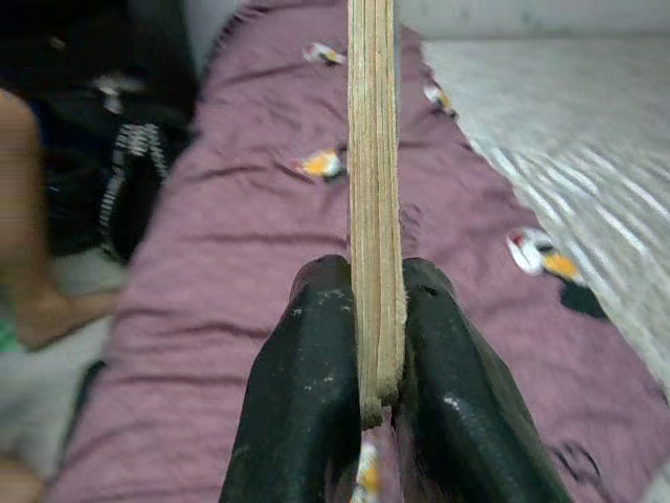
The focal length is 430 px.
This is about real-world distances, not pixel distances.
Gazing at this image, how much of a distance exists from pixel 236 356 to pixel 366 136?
0.32 m

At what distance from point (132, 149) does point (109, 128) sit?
9.5 cm

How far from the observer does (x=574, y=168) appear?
25.90 inches

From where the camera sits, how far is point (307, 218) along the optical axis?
1.709 feet

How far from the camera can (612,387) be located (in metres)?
0.33

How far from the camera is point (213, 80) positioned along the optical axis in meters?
0.92

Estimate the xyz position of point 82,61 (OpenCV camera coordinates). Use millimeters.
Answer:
(-537, -399, 894)

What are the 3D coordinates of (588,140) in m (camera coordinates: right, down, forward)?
(0.428, -0.190, 0.731)

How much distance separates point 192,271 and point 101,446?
184 millimetres

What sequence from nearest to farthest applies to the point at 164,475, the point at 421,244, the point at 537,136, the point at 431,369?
the point at 431,369, the point at 164,475, the point at 421,244, the point at 537,136

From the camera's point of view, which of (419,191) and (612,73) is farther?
(612,73)

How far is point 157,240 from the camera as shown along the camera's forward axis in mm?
517

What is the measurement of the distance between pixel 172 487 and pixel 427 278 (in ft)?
0.95

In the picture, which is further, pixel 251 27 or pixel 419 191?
pixel 251 27

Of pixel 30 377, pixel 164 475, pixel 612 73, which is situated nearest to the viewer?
pixel 164 475

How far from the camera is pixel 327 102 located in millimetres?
793

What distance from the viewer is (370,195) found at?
8.0 cm

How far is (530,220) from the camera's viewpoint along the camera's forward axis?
523mm

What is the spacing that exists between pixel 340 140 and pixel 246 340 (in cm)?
39.3

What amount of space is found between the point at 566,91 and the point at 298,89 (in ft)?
1.86

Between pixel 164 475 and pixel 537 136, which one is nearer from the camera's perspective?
pixel 164 475

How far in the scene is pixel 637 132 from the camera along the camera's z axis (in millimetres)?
756

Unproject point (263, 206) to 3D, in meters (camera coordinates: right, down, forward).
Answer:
(-0.096, -0.057, 0.548)
